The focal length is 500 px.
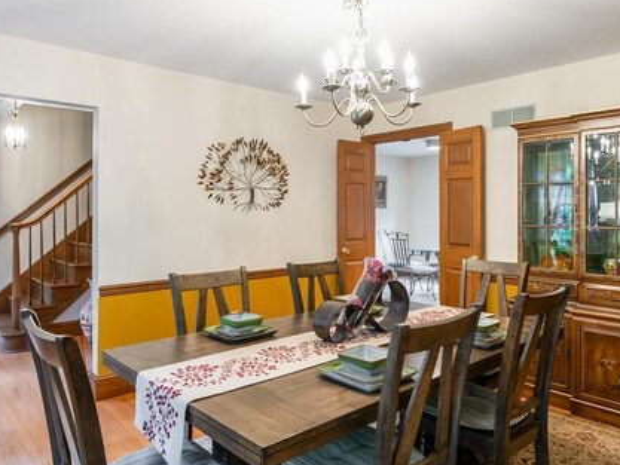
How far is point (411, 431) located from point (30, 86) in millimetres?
3199

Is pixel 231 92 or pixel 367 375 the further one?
pixel 231 92

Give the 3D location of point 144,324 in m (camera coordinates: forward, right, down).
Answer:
(3.87, -1.27, 0.71)

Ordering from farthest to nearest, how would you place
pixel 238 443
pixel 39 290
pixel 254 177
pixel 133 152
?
1. pixel 39 290
2. pixel 254 177
3. pixel 133 152
4. pixel 238 443

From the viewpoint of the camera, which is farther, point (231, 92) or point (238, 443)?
point (231, 92)

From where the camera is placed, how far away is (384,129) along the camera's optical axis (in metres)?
5.03

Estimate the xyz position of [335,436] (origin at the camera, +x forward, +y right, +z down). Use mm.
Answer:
(1462, 74, 592)

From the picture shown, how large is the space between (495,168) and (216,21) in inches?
100

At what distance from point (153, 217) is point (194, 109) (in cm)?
96

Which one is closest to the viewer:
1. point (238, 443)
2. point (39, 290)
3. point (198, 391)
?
point (238, 443)

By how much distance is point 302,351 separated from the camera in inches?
83.9

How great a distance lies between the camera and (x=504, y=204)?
13.4 ft

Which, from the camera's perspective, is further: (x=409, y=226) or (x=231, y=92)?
(x=409, y=226)

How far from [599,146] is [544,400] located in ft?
6.42

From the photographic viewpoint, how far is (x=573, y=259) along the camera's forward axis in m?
3.47

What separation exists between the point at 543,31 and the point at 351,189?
245 centimetres

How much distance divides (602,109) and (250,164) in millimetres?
2772

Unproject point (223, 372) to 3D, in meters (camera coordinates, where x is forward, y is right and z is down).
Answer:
(1.86, -0.32, 0.52)

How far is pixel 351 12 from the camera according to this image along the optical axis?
9.00 feet

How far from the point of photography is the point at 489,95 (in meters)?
4.16

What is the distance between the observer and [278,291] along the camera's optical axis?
4.66 m

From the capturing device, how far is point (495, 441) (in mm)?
1941

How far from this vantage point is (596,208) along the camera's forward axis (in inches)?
132
